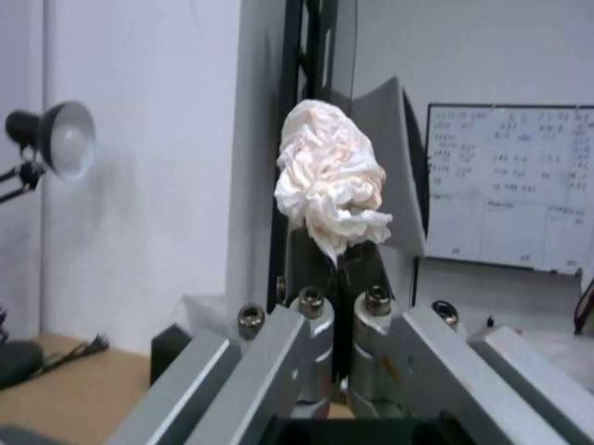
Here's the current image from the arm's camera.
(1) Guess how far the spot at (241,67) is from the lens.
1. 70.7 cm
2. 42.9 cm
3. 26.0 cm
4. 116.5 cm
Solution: 1.
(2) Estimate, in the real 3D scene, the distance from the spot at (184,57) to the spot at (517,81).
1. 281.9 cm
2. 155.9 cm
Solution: 1.
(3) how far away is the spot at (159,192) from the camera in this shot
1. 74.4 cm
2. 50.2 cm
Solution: 1.
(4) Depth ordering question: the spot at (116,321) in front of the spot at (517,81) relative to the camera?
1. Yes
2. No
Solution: 1.
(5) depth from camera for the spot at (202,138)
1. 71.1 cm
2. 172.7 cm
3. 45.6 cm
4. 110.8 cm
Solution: 1.
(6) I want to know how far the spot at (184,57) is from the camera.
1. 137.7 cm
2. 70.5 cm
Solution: 2.
